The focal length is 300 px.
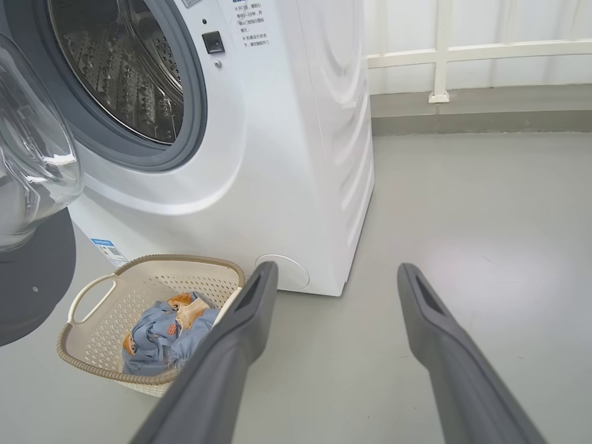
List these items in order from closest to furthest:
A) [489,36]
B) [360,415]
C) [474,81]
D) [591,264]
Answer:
[360,415] → [591,264] → [489,36] → [474,81]

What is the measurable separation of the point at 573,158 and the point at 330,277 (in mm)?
772

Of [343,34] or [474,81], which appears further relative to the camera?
[474,81]

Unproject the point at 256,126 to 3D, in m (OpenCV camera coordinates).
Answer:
(-0.047, -0.116, 0.380)

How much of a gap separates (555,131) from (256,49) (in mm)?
1012

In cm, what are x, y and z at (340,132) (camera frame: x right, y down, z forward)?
(7.3, -14.5, 49.3)

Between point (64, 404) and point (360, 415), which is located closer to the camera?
point (360, 415)

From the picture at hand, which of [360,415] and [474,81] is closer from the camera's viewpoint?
[360,415]

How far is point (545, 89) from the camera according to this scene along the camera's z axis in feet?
3.16

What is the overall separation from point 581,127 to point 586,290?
0.66 m

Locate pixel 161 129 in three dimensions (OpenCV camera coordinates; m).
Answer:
(-0.237, -0.164, 0.570)

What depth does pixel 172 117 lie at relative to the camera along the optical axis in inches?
22.51

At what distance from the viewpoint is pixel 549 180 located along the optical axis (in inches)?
27.70

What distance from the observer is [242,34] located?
0.32m

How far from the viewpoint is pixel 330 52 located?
419mm

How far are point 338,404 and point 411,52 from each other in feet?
3.50

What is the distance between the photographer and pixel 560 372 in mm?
391

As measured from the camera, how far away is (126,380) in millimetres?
417

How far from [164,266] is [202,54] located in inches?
15.63

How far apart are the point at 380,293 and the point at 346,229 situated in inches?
5.48

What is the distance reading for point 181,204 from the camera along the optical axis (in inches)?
21.73

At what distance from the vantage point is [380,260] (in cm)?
63.6

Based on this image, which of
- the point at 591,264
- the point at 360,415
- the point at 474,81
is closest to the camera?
the point at 360,415
